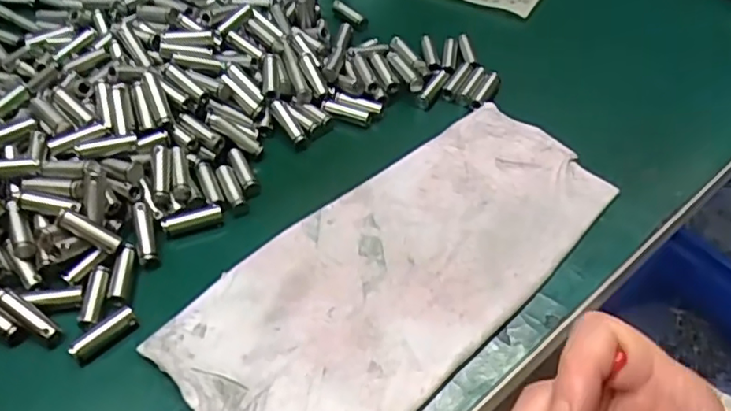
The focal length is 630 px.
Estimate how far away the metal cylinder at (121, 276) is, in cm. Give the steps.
Edges: (129, 243), (116, 302)
Physical size ≈ 2.3 cm
Size in pixels = sqrt((129 - 116)^2 + (302 - 243)^2) = 60 px
Distance from the camera = focal length * physical size / size in pixels = 630 * 2.3 / 60 = 24.1 cm
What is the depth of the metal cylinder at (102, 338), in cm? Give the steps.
Edges: (72, 356), (134, 312)
Physical size ≈ 2.7 cm
Size in pixels = sqrt((134 - 72)^2 + (356 - 312)^2) = 76 px
Distance from the camera = focal length * physical size / size in pixels = 630 * 2.7 / 76 = 22.4 cm
